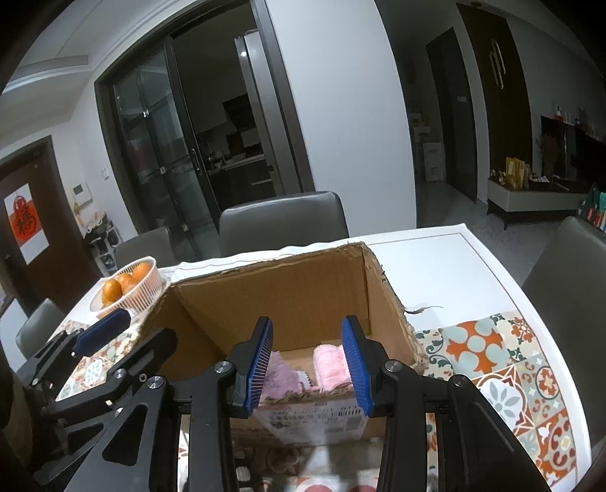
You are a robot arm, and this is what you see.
> nearer the camera? the surface at 453,162 or the patterned tablecloth @ 492,363
The patterned tablecloth @ 492,363.
> Of the two, the surface at 382,163 and the surface at 468,154, which is closest to the camera?
The surface at 382,163.
> Which is the closer of the two, the surface at 133,132 or the surface at 191,111?
The surface at 133,132.
> Which object, the surface at 423,93 or the surface at 236,423, has more distance to the camera?
The surface at 423,93.
> How far would I have to move to get from the surface at 382,163 to the patterned tablecloth @ 492,363 in a straight line? Give it in cm. No need to be exact. Write numbers in words.
One hundred eighteen centimetres.
> Determine the distance from the surface at 453,162 to the surface at 236,423. Give it in cm. No need to be exact. Write numbers in words.
Three hundred thirty-nine centimetres.
